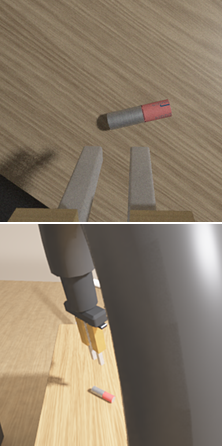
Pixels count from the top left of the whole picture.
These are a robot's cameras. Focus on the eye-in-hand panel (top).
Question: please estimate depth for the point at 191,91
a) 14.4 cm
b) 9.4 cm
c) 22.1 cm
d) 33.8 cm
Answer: c

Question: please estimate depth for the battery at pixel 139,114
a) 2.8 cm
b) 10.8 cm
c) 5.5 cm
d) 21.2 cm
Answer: d

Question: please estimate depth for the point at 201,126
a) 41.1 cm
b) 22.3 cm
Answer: b

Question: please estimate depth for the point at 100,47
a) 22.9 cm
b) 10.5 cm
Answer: a

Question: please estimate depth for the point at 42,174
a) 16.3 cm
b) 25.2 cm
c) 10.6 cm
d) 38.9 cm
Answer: b

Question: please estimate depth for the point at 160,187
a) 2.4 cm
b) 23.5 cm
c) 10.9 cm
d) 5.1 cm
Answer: b

